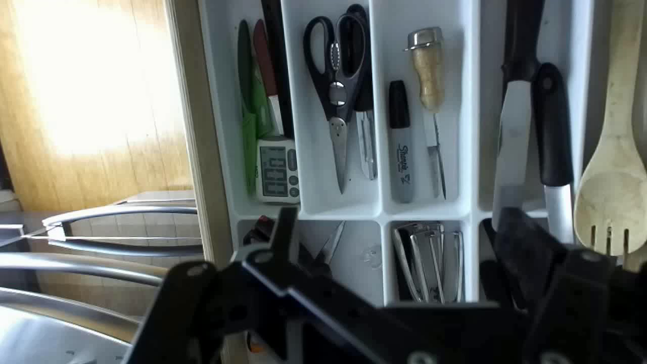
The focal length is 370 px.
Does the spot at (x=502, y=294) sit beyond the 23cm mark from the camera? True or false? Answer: True.
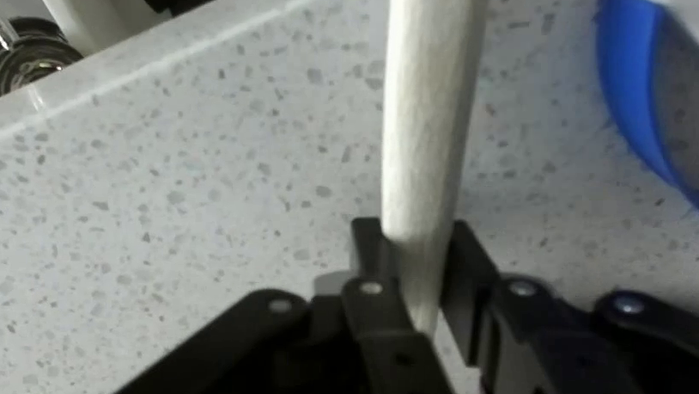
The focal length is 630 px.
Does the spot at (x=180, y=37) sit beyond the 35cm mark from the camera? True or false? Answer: False.
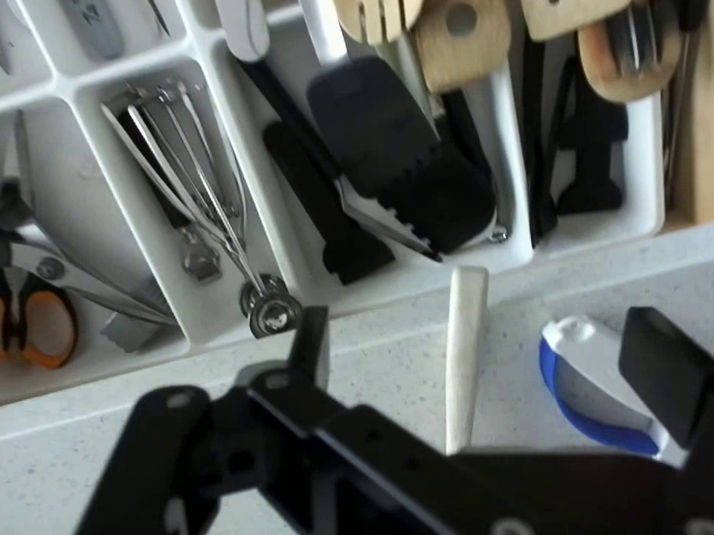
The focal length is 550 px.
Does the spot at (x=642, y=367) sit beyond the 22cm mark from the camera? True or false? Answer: False.
